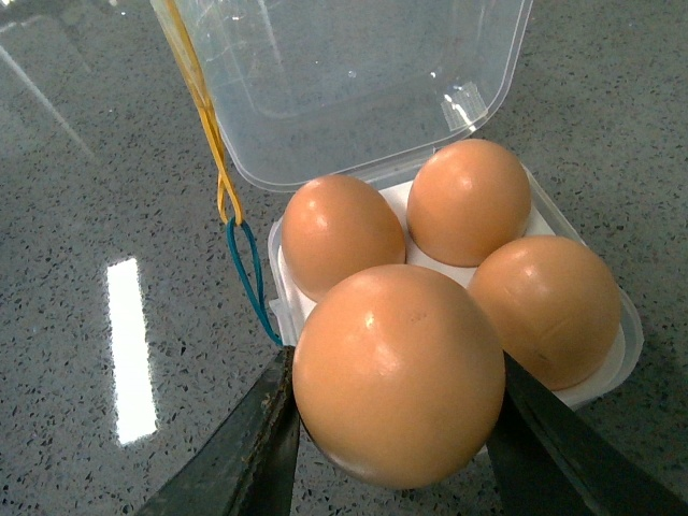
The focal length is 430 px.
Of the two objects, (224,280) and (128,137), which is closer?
(224,280)

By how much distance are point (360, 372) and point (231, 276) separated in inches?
5.37

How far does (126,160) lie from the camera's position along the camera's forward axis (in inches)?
10.06

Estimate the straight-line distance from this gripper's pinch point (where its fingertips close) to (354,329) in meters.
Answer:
0.029

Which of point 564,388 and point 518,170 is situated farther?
point 518,170

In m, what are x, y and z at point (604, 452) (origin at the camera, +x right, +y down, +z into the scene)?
(0.041, 0.030, 0.066)

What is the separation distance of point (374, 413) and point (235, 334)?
0.391 ft

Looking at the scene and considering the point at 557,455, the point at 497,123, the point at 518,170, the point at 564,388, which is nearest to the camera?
the point at 557,455

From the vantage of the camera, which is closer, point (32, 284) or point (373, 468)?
point (373, 468)

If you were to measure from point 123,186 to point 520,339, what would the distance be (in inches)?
8.91

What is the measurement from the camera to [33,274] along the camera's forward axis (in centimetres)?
21.4

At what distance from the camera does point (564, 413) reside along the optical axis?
0.074 m

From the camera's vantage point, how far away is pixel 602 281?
109 millimetres

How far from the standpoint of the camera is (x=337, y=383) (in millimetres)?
73

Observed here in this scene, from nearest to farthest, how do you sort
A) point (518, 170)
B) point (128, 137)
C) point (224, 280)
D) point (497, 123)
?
1. point (518, 170)
2. point (224, 280)
3. point (497, 123)
4. point (128, 137)

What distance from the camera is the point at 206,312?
0.613 ft

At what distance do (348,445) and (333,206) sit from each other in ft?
0.246

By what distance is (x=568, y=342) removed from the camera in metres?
0.107

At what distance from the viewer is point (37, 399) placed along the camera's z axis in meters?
0.175

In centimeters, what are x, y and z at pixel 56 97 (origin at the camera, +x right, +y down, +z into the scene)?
(-21.0, -12.1, 30.9)

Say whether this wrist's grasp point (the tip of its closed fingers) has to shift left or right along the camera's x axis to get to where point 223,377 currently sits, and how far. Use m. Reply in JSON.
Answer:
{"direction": "left", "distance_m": 0.056}

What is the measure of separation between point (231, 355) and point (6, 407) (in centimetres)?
9.6

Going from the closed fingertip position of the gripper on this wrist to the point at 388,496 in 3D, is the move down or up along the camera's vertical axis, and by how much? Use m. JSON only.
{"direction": "down", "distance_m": 0.052}

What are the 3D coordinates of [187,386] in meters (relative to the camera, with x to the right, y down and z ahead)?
(-0.062, 0.049, 0.168)

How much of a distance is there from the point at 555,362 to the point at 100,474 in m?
0.158

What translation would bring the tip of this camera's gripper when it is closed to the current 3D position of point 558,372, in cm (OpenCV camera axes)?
(4.8, 0.6, 1.0)

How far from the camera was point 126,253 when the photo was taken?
0.213 metres
